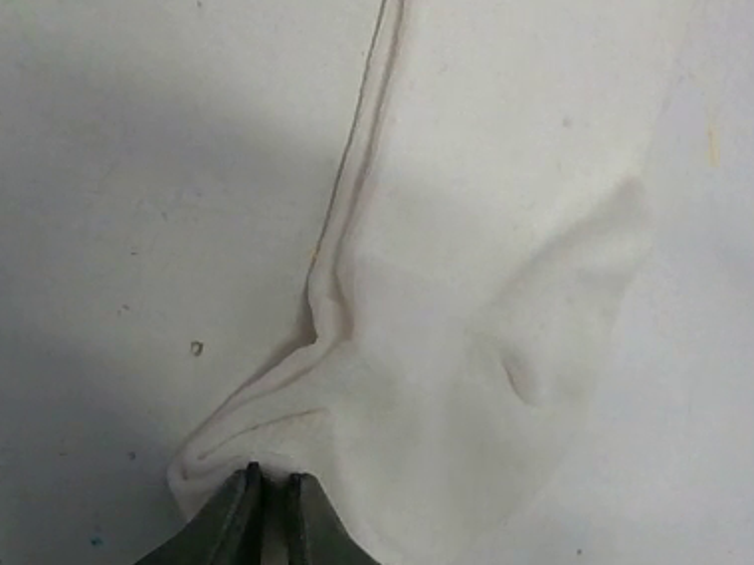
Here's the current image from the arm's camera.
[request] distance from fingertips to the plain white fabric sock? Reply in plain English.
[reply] Distance is 8.1 cm.
